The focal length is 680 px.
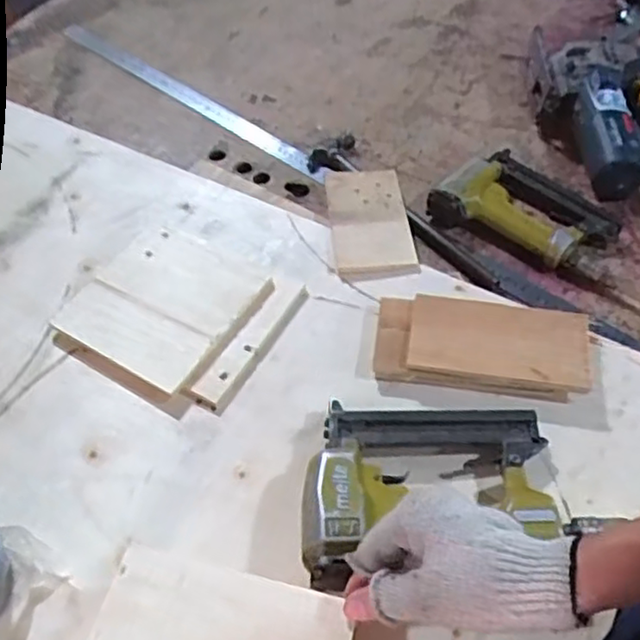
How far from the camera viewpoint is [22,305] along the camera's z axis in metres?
0.75

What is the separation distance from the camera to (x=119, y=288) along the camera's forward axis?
73.3 cm

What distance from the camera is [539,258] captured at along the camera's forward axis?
0.79 m

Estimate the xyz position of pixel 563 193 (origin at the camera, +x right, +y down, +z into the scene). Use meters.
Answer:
(0.295, -0.153, 0.830)

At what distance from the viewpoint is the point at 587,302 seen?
2.469 ft

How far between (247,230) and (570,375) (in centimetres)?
38.7

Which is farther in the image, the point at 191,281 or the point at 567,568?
the point at 191,281

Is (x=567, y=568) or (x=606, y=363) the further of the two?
(x=606, y=363)

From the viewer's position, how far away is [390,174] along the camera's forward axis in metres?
0.85

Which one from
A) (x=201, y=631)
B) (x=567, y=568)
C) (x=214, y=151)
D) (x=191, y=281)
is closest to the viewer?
(x=567, y=568)

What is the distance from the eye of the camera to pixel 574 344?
2.171 ft

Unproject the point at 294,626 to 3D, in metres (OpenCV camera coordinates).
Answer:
(-0.017, 0.202, 0.451)

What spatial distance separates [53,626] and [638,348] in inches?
23.77

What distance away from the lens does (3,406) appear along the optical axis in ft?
2.20

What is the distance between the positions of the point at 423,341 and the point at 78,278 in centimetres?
39.1

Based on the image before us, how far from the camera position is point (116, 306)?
2.354 ft

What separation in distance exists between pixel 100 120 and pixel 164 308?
412 millimetres

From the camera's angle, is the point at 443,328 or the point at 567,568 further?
the point at 443,328

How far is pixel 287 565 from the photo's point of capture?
57.9cm

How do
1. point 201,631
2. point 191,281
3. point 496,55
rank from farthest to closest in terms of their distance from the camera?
point 496,55 → point 191,281 → point 201,631

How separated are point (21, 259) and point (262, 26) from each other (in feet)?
1.91

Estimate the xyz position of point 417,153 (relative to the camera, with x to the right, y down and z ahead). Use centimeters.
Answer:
(13.0, -22.1, 90.9)

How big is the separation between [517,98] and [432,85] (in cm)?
12.8
